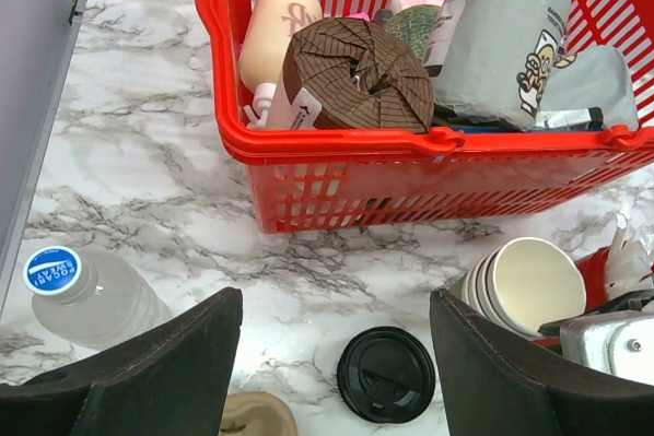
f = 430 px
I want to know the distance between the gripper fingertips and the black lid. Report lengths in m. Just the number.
0.298

